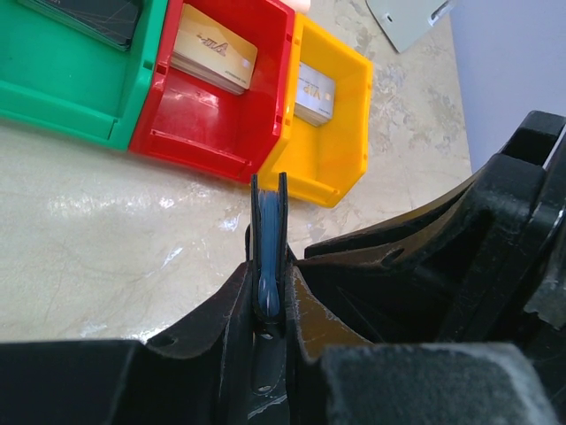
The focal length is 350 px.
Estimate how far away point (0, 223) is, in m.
0.263
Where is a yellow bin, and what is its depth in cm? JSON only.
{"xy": [323, 158], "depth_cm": 44.5}
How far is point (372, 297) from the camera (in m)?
0.130
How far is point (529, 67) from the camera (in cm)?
62.0
